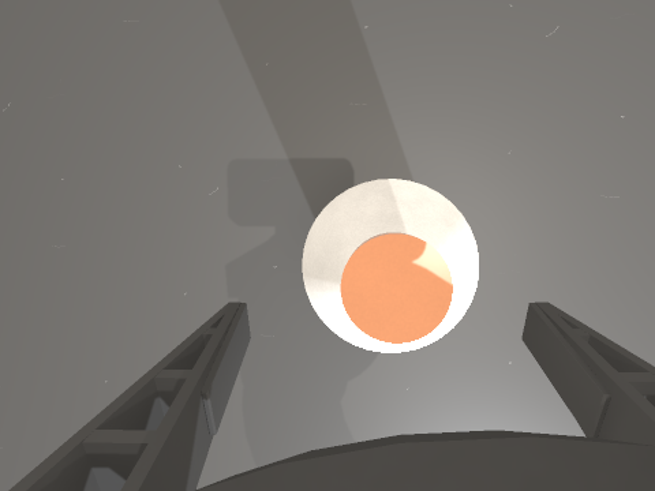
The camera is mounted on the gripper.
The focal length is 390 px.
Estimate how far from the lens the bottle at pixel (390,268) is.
0.106 meters
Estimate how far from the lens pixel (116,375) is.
0.300 meters
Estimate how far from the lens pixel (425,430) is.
0.275 meters
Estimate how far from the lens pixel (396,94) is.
0.263 meters
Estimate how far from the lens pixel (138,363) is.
0.297 meters
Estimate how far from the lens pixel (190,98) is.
0.280 meters
